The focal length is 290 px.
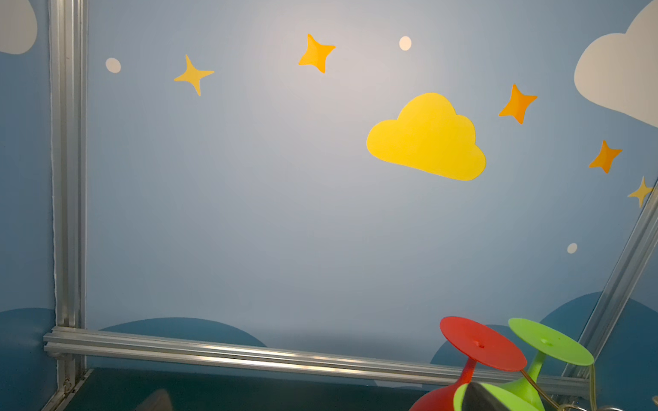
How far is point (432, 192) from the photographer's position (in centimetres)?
59.0

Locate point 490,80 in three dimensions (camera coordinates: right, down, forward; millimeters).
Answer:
(292, -208, 567)

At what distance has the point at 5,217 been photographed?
14.61 inches

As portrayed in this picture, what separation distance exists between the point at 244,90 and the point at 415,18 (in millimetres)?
304

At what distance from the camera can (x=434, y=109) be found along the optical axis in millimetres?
555

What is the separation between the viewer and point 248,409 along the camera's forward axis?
50.1cm

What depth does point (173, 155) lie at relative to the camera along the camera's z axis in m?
0.477

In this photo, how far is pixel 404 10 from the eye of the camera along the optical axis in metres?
0.510

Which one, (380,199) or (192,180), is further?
(380,199)

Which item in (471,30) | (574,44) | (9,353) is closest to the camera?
(9,353)

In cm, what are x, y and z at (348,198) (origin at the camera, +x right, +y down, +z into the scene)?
(3.4, -0.9, 55.4)

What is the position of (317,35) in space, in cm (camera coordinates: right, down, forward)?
(-2.1, -25.0, 48.9)

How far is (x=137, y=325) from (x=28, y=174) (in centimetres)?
29.1

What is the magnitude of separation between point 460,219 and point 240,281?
1.522 ft

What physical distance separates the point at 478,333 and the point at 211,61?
499mm

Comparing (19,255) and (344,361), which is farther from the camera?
(344,361)

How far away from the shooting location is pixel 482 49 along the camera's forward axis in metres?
0.551

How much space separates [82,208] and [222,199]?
0.225 m

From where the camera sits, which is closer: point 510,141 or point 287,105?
point 287,105

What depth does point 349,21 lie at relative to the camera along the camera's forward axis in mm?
495

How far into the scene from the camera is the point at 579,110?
618mm

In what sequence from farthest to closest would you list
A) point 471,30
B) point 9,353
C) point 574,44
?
point 574,44
point 471,30
point 9,353

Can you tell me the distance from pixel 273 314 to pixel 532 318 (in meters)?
0.632
